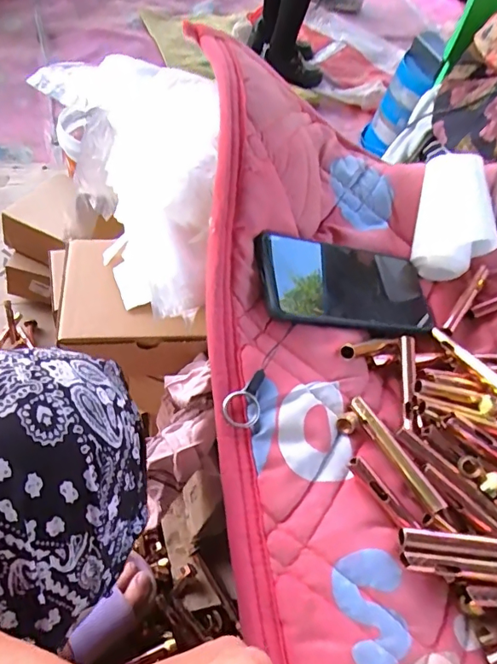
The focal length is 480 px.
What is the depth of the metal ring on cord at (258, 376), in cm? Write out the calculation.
Edge pixels: (291, 323), (249, 429)
Physical size ≈ 8.0 cm
Size in the image = √((291 − 249)² + (429 − 323)²) = 114 px
Distance from the camera = focal length × physical size ÷ size in the image = 480 × 8.0 ÷ 114 = 33.7 cm
